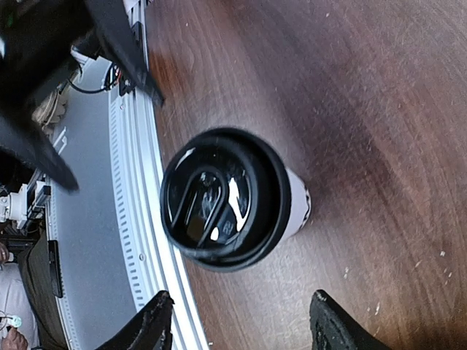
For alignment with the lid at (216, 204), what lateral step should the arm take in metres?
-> 0.013 m to the left
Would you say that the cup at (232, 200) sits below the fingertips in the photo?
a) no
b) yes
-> a
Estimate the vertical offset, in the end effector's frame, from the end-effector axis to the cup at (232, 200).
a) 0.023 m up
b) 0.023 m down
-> a
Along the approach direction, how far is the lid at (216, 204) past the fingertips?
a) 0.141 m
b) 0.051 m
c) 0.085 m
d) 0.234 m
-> b
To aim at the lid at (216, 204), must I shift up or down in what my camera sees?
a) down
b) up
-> b
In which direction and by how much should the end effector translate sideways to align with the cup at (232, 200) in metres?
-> 0.004 m to the left
